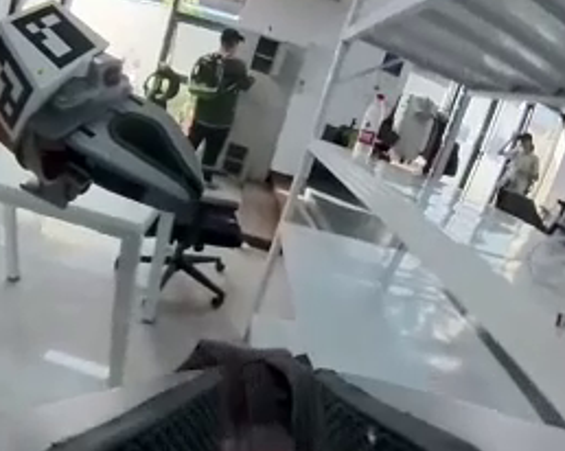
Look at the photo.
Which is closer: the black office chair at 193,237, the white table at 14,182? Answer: the white table
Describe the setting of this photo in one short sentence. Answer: It is a bright indoor workspace with white furniture and large windows.
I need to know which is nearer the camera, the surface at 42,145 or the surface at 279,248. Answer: the surface at 42,145
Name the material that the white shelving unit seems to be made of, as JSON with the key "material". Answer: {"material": "metal"}
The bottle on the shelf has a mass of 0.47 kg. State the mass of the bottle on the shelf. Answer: 0.47 kg
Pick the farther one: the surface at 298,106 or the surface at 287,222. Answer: the surface at 298,106
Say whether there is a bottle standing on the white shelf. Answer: Yes, there is.
